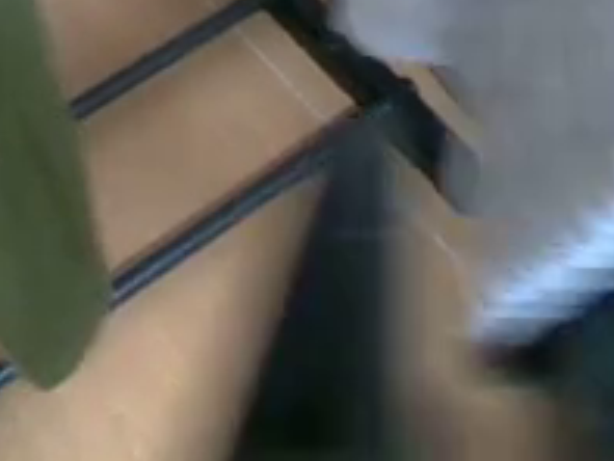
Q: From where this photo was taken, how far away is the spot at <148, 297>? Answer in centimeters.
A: 80 cm, roughly.
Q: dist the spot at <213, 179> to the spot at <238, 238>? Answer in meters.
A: It comes to 0.05 m.
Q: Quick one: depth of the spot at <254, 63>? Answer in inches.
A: The camera is 35 in from the spot at <254, 63>.
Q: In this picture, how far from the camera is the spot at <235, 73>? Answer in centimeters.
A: Its depth is about 88 cm.
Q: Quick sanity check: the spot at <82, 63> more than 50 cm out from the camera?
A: yes
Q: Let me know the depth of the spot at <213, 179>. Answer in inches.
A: It's about 33 in away.
